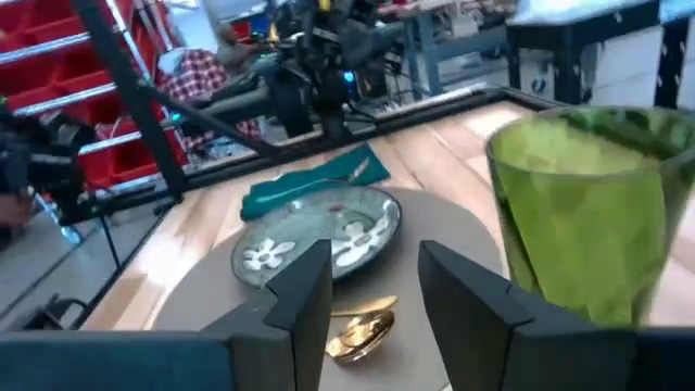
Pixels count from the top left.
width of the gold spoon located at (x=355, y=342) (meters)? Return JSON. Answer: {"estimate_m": 0.028}
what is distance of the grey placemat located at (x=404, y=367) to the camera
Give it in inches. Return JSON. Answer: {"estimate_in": 10.2}
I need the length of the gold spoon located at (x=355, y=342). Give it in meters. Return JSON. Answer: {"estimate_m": 0.057}
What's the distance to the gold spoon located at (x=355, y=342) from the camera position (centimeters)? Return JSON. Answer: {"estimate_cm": 27.5}
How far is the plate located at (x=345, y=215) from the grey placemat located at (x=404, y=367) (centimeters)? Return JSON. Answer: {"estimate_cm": 24.6}
